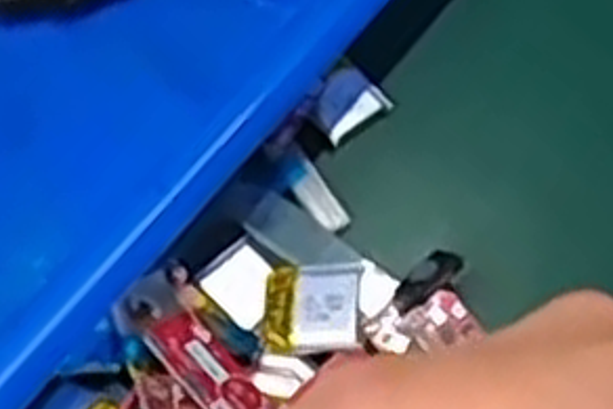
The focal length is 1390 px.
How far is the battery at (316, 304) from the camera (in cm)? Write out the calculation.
Edges: (261, 320), (360, 320)
Real size ≈ 2.1 cm
Size in the image = 360 − 261 = 99 px
Depth = focal length × real size / size in the image = 1390 × 2.1 / 99 = 29.5 cm
